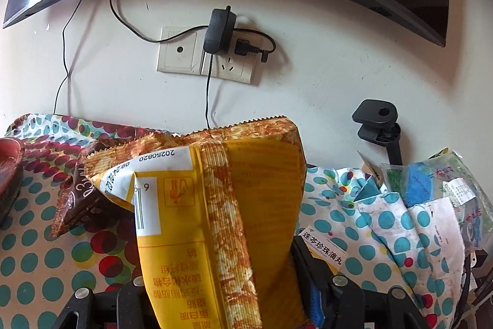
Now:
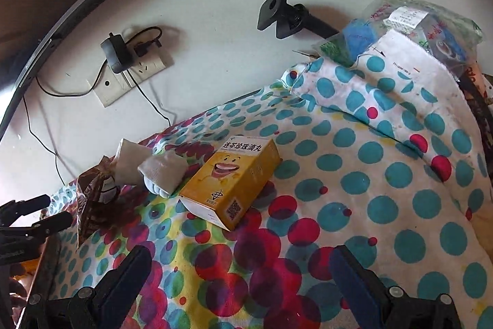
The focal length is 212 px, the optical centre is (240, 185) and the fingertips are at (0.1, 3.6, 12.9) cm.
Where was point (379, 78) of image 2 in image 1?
[421, 232]
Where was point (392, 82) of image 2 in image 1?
[428, 241]
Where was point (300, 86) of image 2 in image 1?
[368, 204]
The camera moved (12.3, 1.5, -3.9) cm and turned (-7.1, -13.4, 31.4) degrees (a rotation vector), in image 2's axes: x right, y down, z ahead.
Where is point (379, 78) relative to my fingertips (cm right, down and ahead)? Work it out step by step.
In image 1: (421, 232)
Lens distortion: too large to triangulate
Depth by eye: about 18.4 cm
Right of the camera: about 16.3 cm
Down from the camera: about -12.5 cm
Offset = (right, down, depth) - fingertips = (16.3, -12.5, 18.4) - (0.1, 3.6, 12.9) = (16.2, -16.1, 5.5) cm
Would closing now pinch that exact spot? no
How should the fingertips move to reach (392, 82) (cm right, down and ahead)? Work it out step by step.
In image 1: (428, 241)
Lens distortion: too large to triangulate
Depth by eye: about 16.9 cm
Right of the camera: about 17.1 cm
Down from the camera: about -11.5 cm
Offset = (right, down, depth) - fingertips = (17.1, -11.5, 16.9) - (0.1, 3.6, 12.9) = (17.0, -15.1, 4.0) cm
Would closing now pinch that exact spot? no
